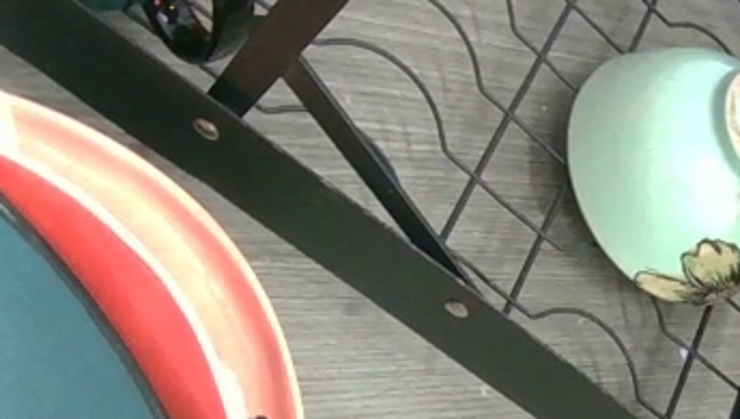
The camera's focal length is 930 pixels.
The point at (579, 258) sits thirty-nine centimetres from the camera.
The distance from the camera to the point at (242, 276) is twenty-nine centimetres.
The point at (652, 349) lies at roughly forty centimetres from the camera.
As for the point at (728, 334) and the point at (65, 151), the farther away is the point at (728, 334).
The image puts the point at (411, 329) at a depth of thirty-six centimetres.
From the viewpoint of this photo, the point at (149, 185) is twenty-nine centimetres away.
